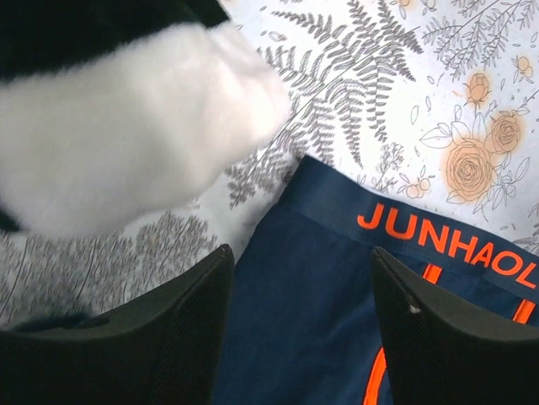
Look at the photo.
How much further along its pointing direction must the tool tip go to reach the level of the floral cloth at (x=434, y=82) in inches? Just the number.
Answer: 5.3
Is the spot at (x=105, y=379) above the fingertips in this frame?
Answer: no
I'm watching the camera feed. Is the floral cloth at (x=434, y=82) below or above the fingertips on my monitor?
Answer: above
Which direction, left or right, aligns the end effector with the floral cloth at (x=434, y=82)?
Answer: right
